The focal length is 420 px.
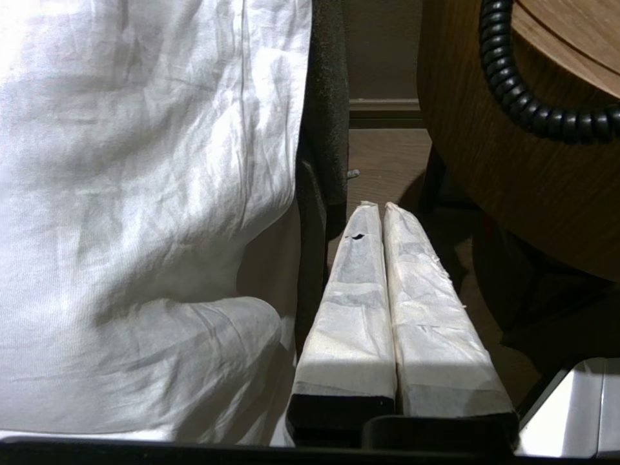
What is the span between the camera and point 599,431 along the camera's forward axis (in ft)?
1.365

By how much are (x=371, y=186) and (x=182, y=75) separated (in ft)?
2.142

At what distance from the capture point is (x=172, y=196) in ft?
0.623

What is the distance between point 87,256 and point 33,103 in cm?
5.6

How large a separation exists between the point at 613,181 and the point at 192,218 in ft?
0.708

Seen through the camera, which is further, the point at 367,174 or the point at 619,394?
the point at 367,174

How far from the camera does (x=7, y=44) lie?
152 mm

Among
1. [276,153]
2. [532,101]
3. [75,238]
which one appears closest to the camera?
[75,238]

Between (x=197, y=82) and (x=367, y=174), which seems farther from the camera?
(x=367, y=174)

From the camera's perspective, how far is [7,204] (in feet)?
0.482

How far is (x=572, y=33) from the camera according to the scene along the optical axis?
201mm

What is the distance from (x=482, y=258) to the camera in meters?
0.750

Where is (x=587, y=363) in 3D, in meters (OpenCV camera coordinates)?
(0.302, 0.143, 0.434)

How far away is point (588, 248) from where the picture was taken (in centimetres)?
27.1

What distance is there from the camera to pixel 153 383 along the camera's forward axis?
0.173m

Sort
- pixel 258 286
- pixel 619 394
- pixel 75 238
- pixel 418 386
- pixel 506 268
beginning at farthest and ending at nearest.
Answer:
pixel 506 268
pixel 619 394
pixel 258 286
pixel 75 238
pixel 418 386

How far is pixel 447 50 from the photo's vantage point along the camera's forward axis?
27.1 cm

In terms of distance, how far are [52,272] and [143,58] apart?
98mm

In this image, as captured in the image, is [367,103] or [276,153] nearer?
[276,153]

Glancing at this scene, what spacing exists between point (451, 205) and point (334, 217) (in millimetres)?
222

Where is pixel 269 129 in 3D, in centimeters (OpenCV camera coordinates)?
(-2.2, -5.9, 24.5)

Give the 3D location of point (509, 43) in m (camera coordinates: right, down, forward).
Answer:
(0.096, -0.091, 0.197)

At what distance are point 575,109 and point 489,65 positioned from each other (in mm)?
47
